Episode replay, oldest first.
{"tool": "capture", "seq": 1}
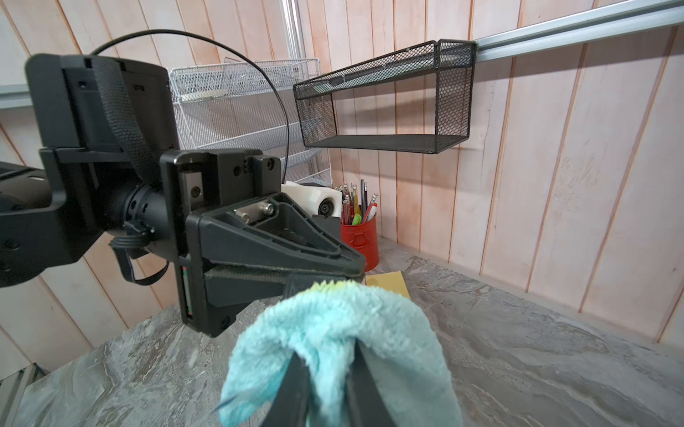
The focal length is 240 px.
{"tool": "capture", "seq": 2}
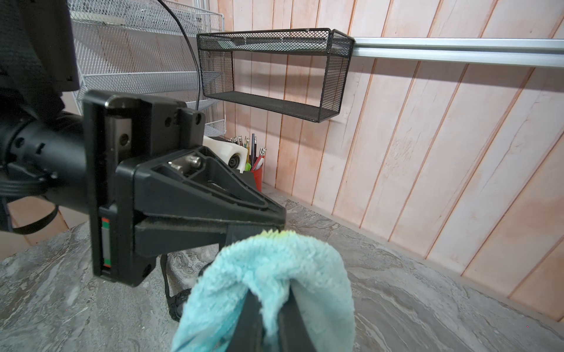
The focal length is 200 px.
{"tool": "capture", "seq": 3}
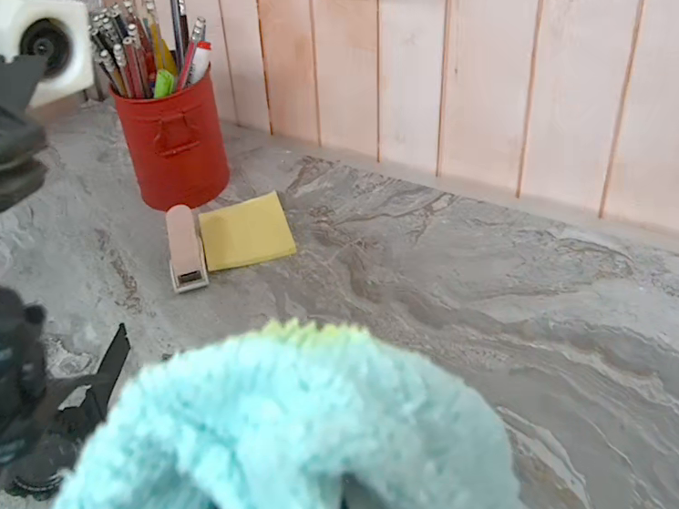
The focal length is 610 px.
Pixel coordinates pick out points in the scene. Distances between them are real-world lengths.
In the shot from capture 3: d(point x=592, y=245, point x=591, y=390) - 13 centimetres.
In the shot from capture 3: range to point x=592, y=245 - 51 centimetres.
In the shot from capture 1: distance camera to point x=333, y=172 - 80 centimetres.
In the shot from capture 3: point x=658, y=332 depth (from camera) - 44 centimetres.
